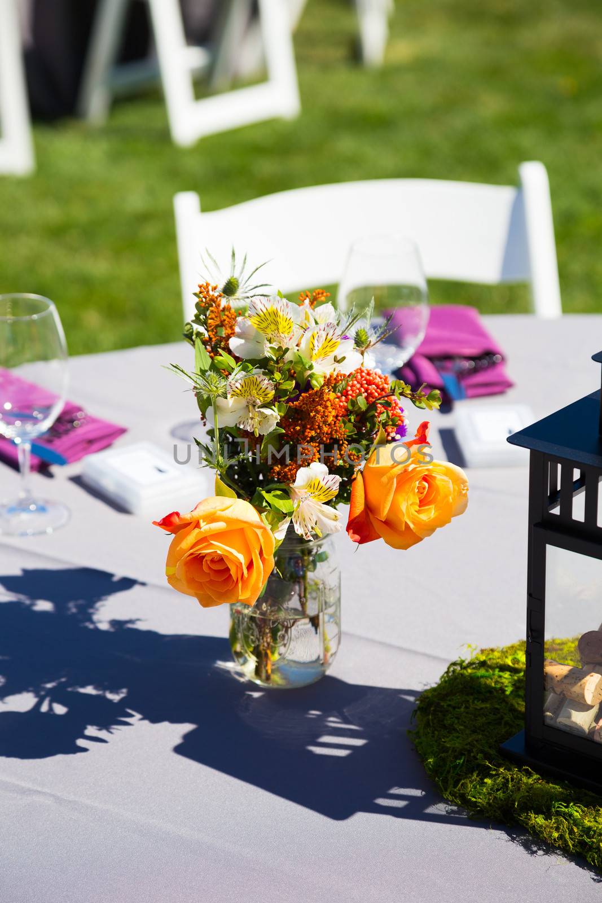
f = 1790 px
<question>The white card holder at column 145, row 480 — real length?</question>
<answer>0.13 m end to end.</answer>
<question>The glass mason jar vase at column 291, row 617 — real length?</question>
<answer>0.13 m end to end.</answer>
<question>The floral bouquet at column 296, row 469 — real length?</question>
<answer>0.30 m end to end.</answer>
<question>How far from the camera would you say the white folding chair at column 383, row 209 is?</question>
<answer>2.31 m from the camera.</answer>
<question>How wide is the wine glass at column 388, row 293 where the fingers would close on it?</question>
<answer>0.09 m or so.</answer>
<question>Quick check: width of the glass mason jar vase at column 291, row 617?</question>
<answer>Approximately 0.09 m.</answer>
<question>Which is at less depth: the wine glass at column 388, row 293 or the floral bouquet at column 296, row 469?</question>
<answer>Looks like the floral bouquet.</answer>
